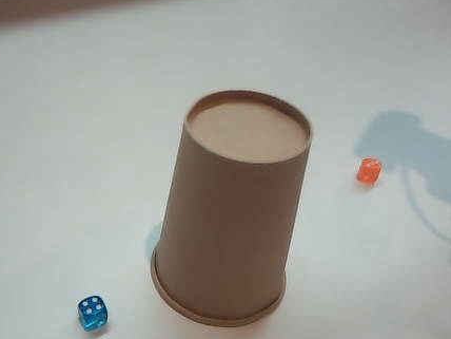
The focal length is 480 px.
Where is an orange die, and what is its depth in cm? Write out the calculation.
Pixel: (370, 171)
Opposite edges: (363, 185), (374, 158)
Span in the image = √((374 − 363)² + (185 − 158)²) = 29 px
True span ≈ 1.9 cm
Depth = focal length × true span ÷ span in the image = 480 × 1.9 ÷ 29 = 31.4 cm
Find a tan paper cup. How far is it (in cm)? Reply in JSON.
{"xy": [231, 212], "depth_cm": 19.4}
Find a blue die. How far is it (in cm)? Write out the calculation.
Pixel: (94, 314)
Opposite edges: (89, 296), (96, 330)
Span in the image = √((96 − 89)² + (330 − 296)²) = 35 px
True span ≈ 1.7 cm
Depth = focal length × true span ÷ span in the image = 480 × 1.7 ÷ 35 = 23.3 cm
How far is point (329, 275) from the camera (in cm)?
26.3
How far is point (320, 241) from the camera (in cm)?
28.2
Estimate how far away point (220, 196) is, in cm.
19.2
